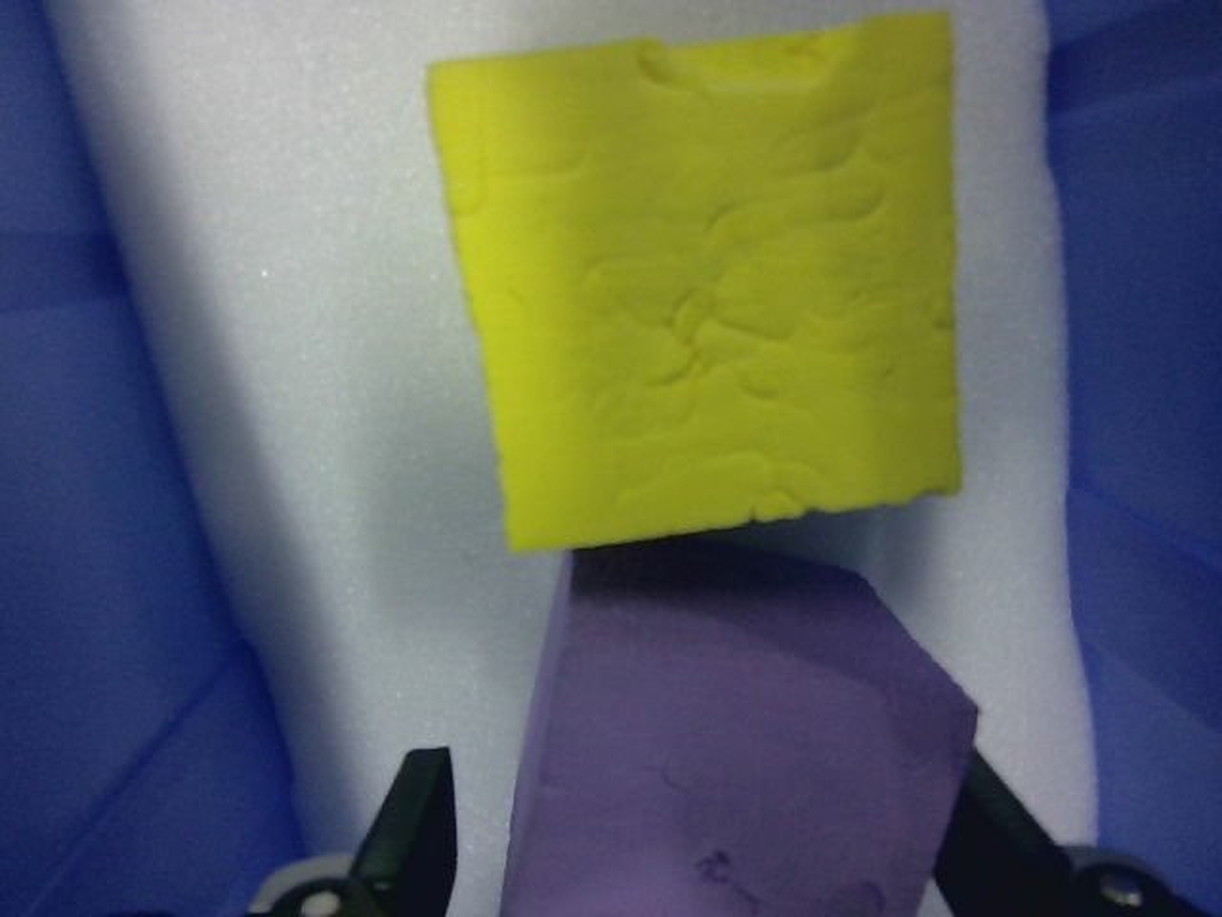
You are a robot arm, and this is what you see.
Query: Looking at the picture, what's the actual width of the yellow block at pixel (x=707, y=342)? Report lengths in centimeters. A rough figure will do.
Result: That'd be about 6 centimeters.
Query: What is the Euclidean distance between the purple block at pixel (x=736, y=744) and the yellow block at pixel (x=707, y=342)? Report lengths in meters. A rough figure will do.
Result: Just about 0.05 meters.
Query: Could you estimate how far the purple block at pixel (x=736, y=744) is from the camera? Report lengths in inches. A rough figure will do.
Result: Maybe 5 inches.
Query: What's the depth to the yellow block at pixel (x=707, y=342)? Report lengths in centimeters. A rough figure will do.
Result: About 11 centimeters from the camera.
